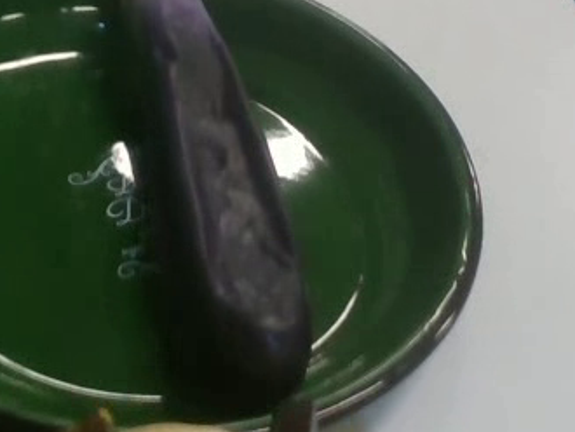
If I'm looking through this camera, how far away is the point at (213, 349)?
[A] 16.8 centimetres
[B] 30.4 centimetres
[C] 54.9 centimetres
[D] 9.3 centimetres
B
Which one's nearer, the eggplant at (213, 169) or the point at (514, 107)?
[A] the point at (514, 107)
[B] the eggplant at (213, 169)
B
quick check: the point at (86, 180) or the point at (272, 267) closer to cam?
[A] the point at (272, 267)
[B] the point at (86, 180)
A
